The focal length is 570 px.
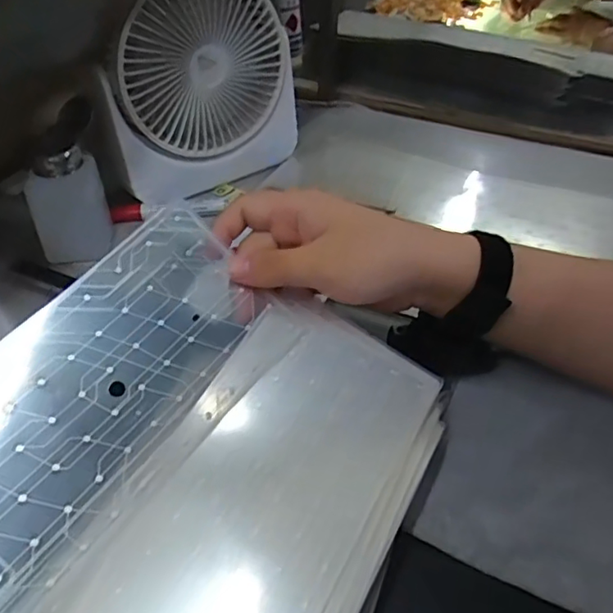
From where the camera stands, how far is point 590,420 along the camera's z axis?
37.2cm

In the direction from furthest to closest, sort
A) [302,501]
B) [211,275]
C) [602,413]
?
[602,413]
[211,275]
[302,501]

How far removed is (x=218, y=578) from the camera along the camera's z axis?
10.32 inches

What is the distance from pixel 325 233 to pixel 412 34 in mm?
575

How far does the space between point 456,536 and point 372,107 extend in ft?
1.962

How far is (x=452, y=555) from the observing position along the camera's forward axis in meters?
0.315

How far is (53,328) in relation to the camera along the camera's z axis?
31.1 centimetres

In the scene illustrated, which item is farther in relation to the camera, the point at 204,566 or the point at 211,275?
the point at 211,275

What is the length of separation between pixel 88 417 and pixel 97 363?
29mm

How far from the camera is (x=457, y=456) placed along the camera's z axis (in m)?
0.346

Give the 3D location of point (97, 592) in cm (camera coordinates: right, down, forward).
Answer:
(-9.2, 12.6, 26.0)

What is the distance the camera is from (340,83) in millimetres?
801

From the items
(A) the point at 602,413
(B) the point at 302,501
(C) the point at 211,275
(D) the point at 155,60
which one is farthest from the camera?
(D) the point at 155,60

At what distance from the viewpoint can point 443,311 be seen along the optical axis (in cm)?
36.5

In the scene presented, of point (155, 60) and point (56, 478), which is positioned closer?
point (56, 478)

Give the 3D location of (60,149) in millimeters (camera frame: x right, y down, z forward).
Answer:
(-198, -127, 459)

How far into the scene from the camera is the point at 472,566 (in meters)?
0.310

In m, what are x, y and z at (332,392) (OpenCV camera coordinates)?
(0.015, 0.050, 0.338)

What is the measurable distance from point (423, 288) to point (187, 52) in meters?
0.318

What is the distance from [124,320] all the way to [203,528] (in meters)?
0.120

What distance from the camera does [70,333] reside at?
31.3 centimetres

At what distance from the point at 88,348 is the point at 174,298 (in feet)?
0.177

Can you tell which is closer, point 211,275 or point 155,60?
point 211,275
